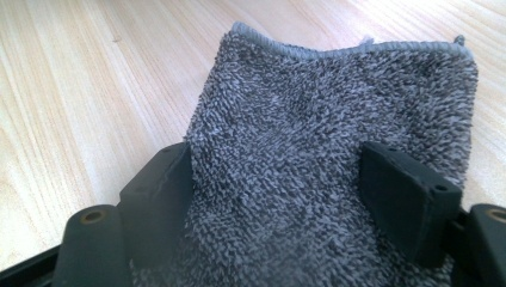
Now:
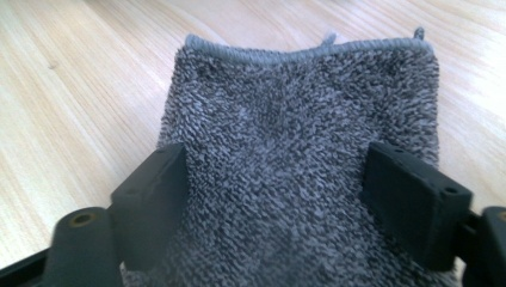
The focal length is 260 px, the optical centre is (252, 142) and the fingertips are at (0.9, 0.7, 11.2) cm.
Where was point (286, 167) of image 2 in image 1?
[309, 148]
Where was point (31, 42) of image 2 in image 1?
[102, 18]
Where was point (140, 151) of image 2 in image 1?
[179, 121]
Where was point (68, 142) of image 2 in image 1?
[118, 105]
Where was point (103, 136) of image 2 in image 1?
[148, 103]
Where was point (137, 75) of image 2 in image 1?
[187, 56]
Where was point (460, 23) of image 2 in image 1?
out of view
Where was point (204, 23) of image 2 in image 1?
[255, 19]
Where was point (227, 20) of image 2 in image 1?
[276, 18]
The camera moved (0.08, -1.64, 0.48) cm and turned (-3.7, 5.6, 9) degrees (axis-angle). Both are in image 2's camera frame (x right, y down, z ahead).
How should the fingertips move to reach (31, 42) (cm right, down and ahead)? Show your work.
Same point in image 1: (102, 18)
Lens distortion: small
Corrected for the turn = (102, 18) rotated by (3.7, -5.6, -9) degrees = (39, 17)
Shift in y = 17 - 42 = -25 px
Pixels from centre = 17 - 142 = -125 px
Depth = (focal length * move down - pixels from centre * move ahead) / shift = (260 * (-1.64) - (-125) * 0.48) / (-25) = (-426.4 - (-60)) / (-25) = -366.4 / (-25) = 14.7 cm
Right of the camera = (x - centre x) * depth / focal length = (31 - 252) * 14.7 / 260 = -12.5 cm
Down from the camera = (y - centre y) * depth / focal length = (42 - 142) * 14.7 / 260 = -5.7 cm
From the fingertips = (right, down, depth) - fingertips = (-12.5, -5.7, 14.7) - (0.9, 0.7, 11.2) = (-13.4, -6.4, 3.5) cm
If I closed now, would that point be between the fingertips? no
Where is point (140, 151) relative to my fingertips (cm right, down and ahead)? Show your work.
Same point in image 1: (179, 121)
Lens distortion: small
Corrected for the turn = (179, 121) rotated by (3.7, -5.6, -9) degrees = (146, 117)
Shift in y = 117 - 151 = -34 px
Pixels from centre = 117 - 142 = -25 px
Depth = (focal length * move down - pixels from centre * move ahead) / shift = (260 * (-1.64) - (-25) * 0.48) / (-34) = (-426.4 - (-12)) / (-34) = -414.4 / (-34) = 12.2 cm
Right of the camera = (x - centre x) * depth / focal length = (140 - 252) * 12.2 / 260 = -5.3 cm
Down from the camera = (y - centre y) * depth / focal length = (151 - 142) * 12.2 / 260 = 0.4 cm
From the fingertips = (right, down, depth) - fingertips = (-5.3, 0.4, 12.2) - (0.9, 0.7, 11.2) = (-6.2, -0.3, 1.0) cm
If I closed now, would that point be between the fingertips? no
